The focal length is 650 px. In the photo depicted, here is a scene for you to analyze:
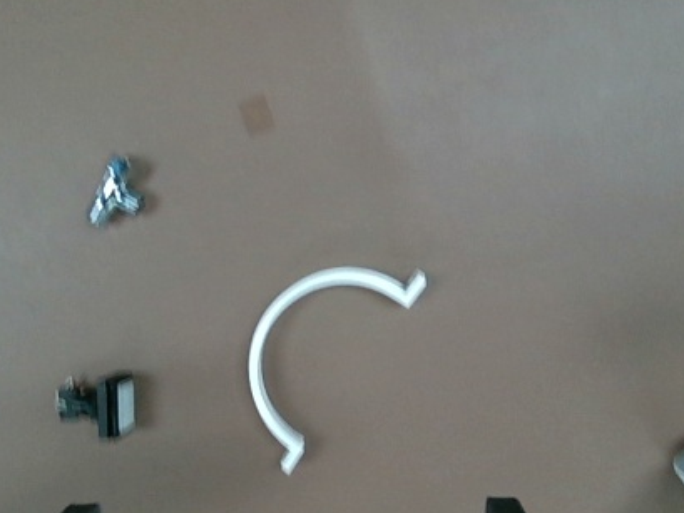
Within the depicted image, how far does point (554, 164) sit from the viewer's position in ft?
1.772

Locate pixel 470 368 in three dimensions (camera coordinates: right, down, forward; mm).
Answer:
(109, 95, 550)

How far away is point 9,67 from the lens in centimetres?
53.8

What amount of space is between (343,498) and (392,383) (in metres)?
0.110

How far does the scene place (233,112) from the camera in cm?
53.9

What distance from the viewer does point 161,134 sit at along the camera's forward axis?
0.540 metres

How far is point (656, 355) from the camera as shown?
0.549 metres

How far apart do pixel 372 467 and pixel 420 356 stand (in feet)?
0.344

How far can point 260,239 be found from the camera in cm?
54.5

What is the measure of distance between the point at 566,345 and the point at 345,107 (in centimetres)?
27.3

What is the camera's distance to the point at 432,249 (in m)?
0.545

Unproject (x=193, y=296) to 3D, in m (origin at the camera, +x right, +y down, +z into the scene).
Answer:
(-0.126, 0.034, 0.548)

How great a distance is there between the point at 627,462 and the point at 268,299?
1.114ft

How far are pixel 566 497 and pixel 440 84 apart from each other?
14.52 inches

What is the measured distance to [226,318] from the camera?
1.800ft

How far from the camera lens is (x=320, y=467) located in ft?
1.823

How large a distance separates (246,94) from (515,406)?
1.141 feet

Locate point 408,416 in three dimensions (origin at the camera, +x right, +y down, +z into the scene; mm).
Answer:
(57, 138, 553)
